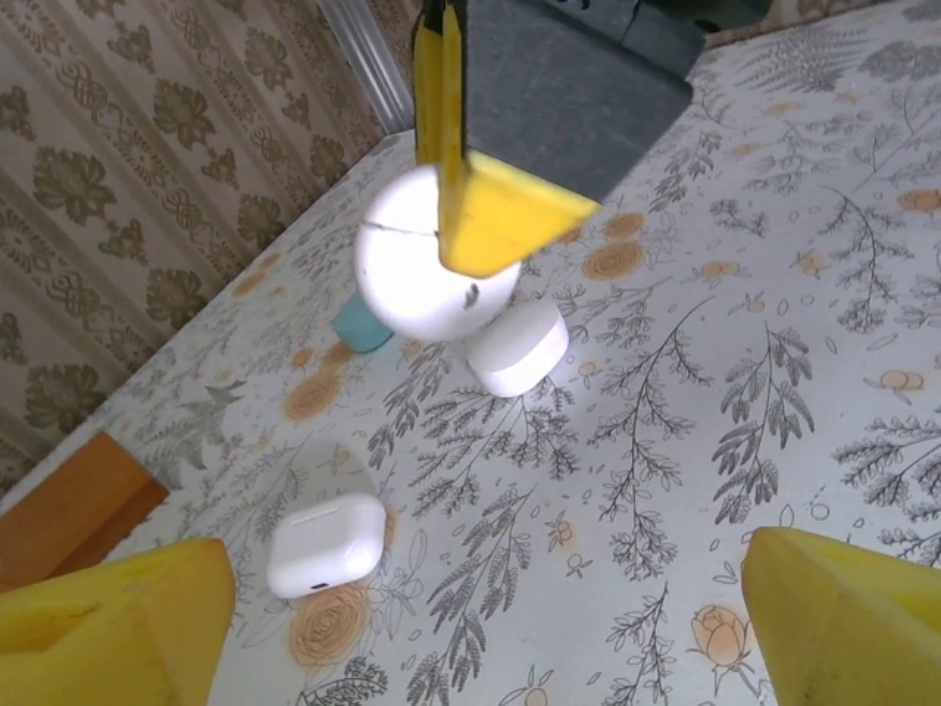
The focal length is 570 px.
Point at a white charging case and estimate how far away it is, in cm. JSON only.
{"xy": [325, 544], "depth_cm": 25.7}
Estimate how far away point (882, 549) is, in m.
0.185
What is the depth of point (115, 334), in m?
0.555
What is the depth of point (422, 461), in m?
0.303
